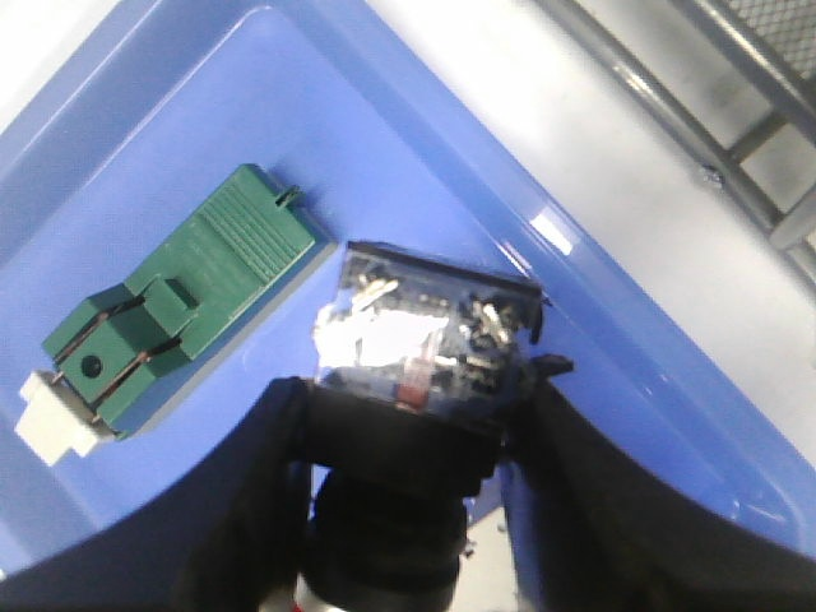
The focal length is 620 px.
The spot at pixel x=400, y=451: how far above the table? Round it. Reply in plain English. Relative to the table, the height of the spot at pixel x=400, y=451 is 16 centimetres.
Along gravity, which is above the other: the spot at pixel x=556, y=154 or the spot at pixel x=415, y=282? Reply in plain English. Of the spot at pixel x=556, y=154 and the spot at pixel x=415, y=282, the spot at pixel x=415, y=282 is higher.
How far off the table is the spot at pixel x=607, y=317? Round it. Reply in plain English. The spot at pixel x=607, y=317 is 2 centimetres above the table.
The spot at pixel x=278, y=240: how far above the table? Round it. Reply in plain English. Measured up from the table, the spot at pixel x=278, y=240 is at 3 centimetres.
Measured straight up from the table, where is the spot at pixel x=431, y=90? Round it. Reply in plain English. Measured up from the table, the spot at pixel x=431, y=90 is at 3 centimetres.
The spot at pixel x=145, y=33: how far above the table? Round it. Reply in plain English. Measured up from the table, the spot at pixel x=145, y=33 is at 2 centimetres.
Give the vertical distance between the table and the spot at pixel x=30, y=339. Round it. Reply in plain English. Measured up from the table, the spot at pixel x=30, y=339 is at 0 centimetres.
